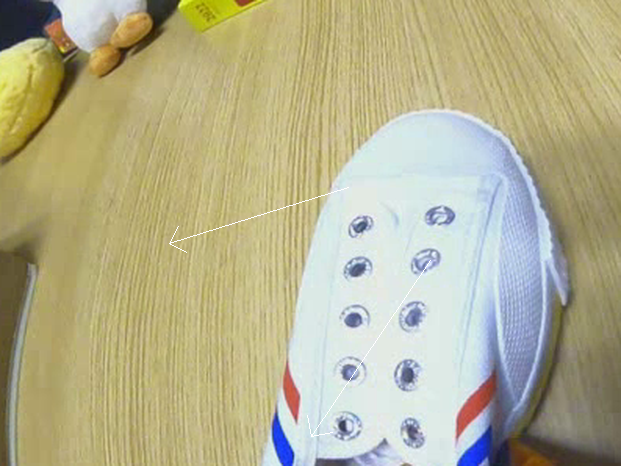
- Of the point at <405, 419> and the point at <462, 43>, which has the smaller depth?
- The point at <405, 419>.
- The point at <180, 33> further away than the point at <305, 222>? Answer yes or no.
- Yes.
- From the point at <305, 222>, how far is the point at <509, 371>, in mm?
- 148mm.
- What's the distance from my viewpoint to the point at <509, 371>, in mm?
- 131mm.
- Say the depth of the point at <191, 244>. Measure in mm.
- 297mm.
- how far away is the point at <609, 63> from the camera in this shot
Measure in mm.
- 215mm.
